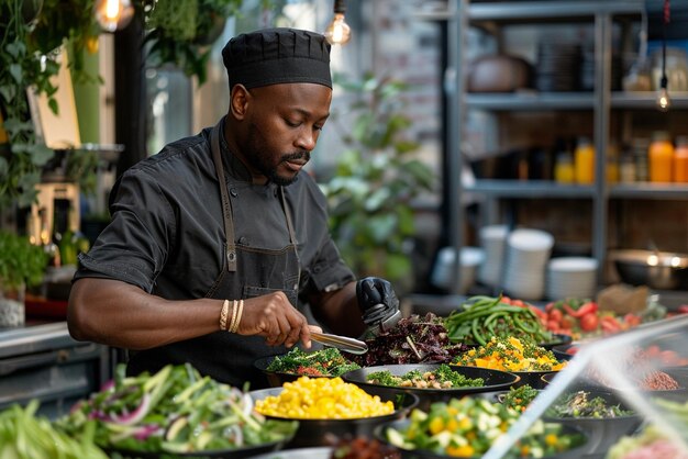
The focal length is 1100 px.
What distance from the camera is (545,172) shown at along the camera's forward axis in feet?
23.0

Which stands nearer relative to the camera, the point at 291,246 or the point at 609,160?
the point at 291,246

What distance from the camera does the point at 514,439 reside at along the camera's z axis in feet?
6.38

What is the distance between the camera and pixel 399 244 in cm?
777

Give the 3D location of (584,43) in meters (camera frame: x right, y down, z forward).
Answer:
(1.61, -1.25, 7.36)

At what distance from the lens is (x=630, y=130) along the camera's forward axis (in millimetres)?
7152

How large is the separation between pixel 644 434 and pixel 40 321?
3018 millimetres

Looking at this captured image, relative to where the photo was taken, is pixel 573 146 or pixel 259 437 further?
pixel 573 146

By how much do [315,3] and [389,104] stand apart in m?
0.89

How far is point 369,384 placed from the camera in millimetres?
2545

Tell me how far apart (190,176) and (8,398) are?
1445 millimetres

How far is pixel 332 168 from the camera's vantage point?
8.48 meters

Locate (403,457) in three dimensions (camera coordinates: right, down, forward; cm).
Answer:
(11, 43, 205)

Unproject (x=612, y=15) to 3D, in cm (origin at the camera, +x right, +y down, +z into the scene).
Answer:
(166, -132, 679)

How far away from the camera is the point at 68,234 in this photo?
478cm

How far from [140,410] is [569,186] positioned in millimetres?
5187

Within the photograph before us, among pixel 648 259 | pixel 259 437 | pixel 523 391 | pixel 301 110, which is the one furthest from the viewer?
pixel 648 259

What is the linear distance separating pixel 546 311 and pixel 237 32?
2515mm

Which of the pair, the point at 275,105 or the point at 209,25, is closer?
the point at 275,105

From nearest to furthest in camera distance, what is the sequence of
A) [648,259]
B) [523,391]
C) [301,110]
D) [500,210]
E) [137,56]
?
[523,391] → [301,110] → [137,56] → [648,259] → [500,210]

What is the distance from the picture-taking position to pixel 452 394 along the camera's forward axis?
2.58 meters

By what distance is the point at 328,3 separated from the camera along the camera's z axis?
829 centimetres

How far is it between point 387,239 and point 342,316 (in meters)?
4.22
